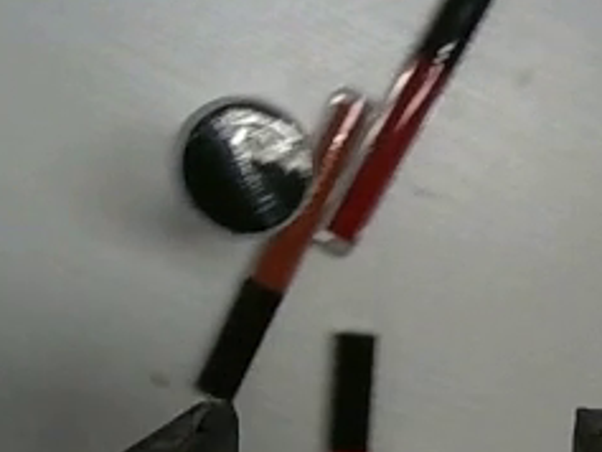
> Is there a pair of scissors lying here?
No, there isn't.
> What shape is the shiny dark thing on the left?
It looks round, like a disc.
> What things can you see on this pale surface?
Two reddish tubes with black ends, a shiny black round object, and a black stick-like piece
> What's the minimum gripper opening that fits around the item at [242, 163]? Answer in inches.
1.2 inches.
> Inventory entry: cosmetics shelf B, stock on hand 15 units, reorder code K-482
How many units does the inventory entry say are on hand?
15 units
